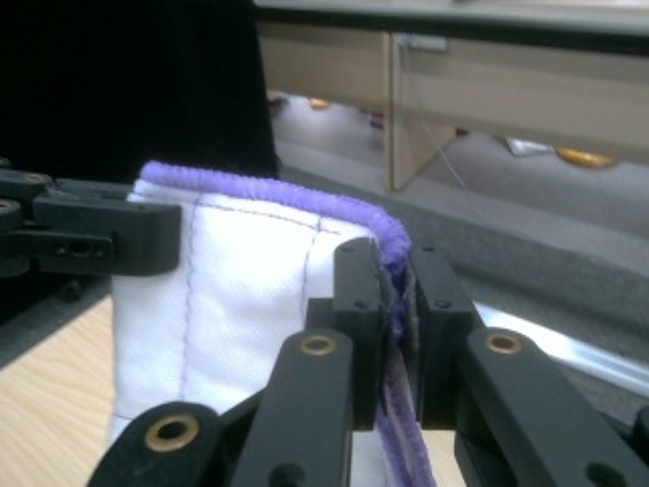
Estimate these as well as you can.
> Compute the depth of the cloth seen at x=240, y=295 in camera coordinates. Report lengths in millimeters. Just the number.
133
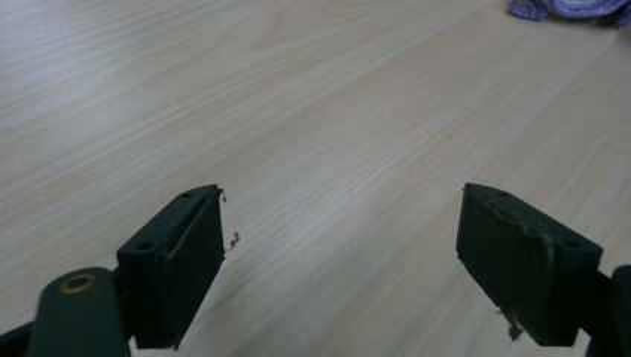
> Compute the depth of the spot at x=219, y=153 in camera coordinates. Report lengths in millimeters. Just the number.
143
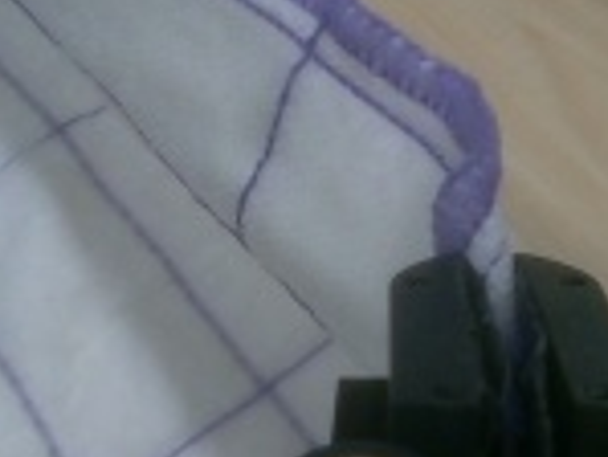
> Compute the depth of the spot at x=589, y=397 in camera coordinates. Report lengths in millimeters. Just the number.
73
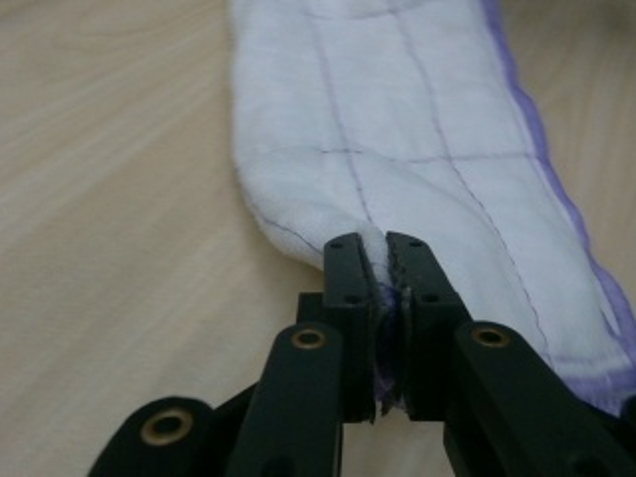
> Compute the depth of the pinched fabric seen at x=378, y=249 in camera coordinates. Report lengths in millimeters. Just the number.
108
